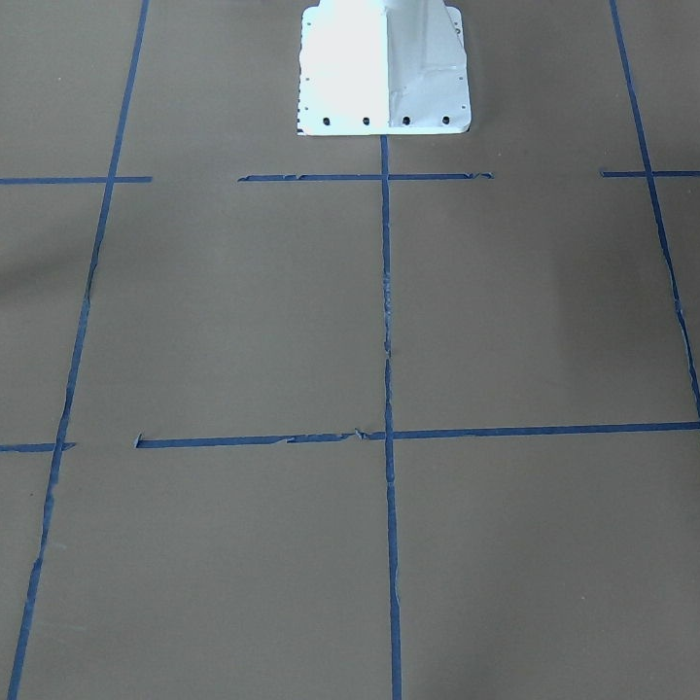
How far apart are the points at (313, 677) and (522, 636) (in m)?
0.230
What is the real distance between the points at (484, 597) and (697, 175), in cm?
69.5
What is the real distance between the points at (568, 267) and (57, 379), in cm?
68.3
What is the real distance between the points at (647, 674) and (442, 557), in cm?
25.4
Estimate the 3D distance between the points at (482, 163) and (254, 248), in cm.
36.1
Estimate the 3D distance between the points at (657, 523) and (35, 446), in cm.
75.3
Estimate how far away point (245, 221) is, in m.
0.955
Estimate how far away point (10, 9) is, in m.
1.095
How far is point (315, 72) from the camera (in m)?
1.056
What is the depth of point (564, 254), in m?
0.960
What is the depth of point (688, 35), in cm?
114.0
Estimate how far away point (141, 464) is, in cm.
80.7
